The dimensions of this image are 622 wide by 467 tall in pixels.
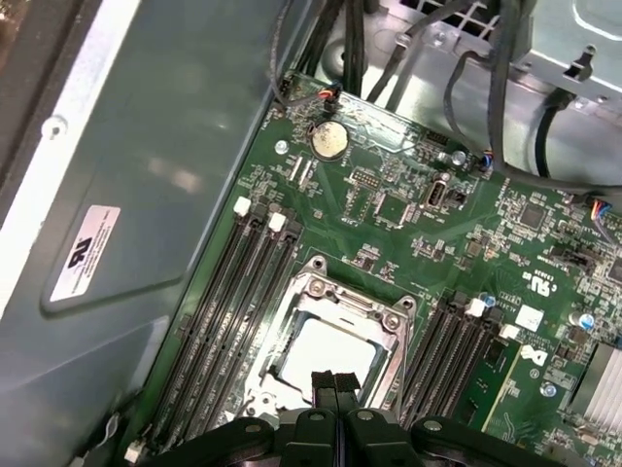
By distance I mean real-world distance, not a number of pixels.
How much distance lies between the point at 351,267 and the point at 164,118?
131 mm

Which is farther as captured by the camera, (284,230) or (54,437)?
(284,230)

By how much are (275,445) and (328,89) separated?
168 mm

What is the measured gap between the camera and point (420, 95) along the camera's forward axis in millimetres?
232

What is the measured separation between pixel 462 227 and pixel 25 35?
0.205 m

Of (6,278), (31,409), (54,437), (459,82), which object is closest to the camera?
(6,278)

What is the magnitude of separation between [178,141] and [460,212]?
0.156 metres

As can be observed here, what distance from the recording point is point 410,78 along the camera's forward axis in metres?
0.233

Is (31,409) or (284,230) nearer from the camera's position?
(31,409)

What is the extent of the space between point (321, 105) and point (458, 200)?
0.094 m

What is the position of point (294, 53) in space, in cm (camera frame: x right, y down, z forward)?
(-0.9, -10.9, 22.5)

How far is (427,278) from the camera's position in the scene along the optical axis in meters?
0.219

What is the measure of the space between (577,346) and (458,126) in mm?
144

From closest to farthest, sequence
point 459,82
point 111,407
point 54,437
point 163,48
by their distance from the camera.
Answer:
point 163,48 → point 54,437 → point 111,407 → point 459,82

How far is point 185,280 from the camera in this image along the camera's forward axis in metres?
0.217

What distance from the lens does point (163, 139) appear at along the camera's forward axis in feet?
0.422

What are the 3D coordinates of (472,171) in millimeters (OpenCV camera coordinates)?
(92, -38, 218)

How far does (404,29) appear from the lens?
9.29 inches

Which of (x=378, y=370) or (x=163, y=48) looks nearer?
(x=163, y=48)

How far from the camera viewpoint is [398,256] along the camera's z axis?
0.219 meters

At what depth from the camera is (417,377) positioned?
0.215 m

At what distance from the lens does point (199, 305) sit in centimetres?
21.8

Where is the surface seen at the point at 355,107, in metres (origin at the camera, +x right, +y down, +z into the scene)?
(0.025, -0.075, 0.219)
